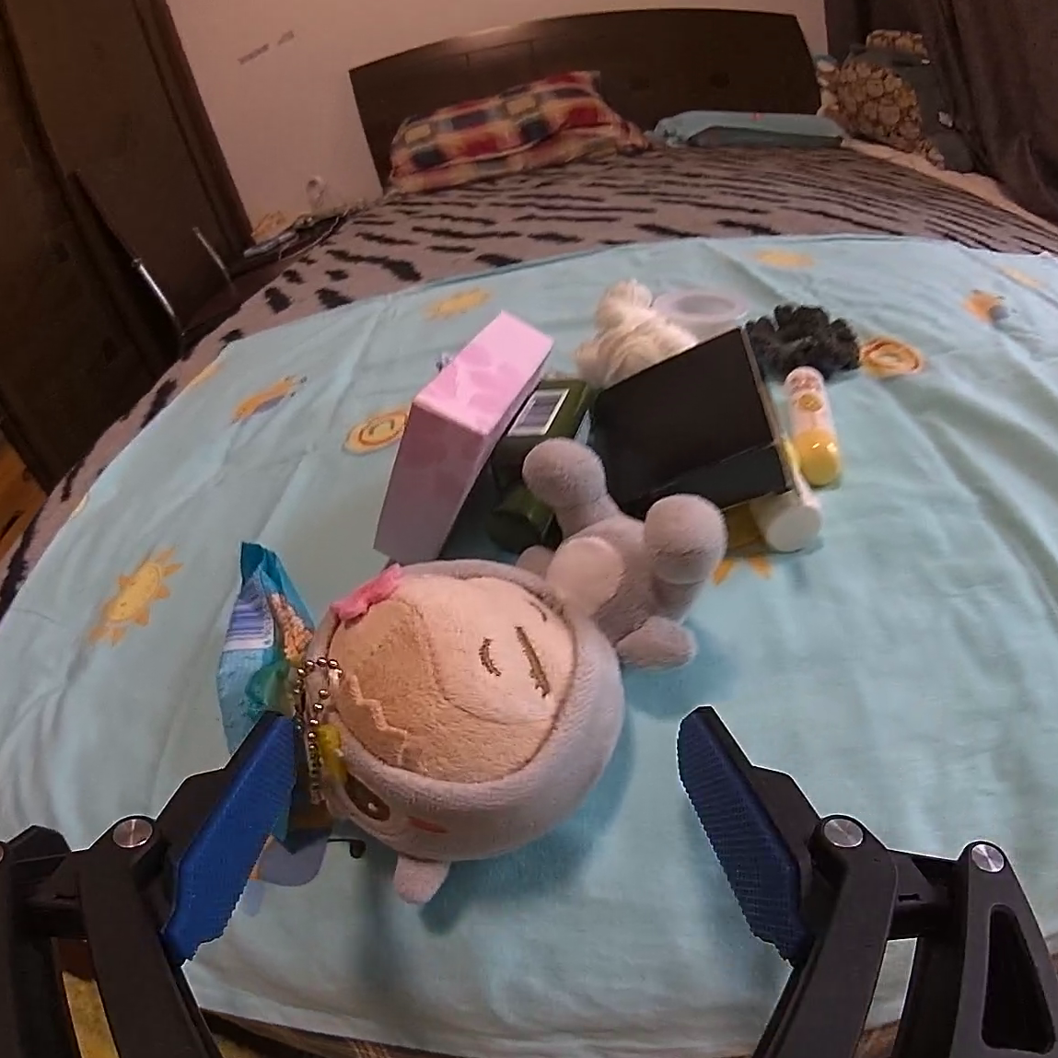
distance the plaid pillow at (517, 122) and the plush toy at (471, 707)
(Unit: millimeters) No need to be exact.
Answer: That's roughly 1558 mm.
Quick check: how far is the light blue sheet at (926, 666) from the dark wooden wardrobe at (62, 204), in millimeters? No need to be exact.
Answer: Just about 1702 mm.
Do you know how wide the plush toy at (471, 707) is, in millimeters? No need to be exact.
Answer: 74 mm or so.
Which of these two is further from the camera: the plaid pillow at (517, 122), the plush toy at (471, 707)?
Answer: The plaid pillow is further.
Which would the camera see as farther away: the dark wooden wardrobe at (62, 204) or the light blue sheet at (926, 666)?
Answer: I think the dark wooden wardrobe.
